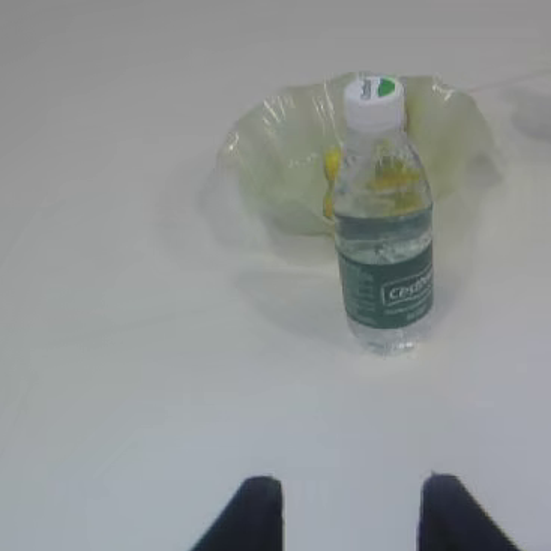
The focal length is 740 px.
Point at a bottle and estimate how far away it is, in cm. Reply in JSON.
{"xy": [383, 195], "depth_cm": 36.6}
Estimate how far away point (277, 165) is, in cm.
56.6
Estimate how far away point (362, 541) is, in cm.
37.0
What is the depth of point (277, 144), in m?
0.57
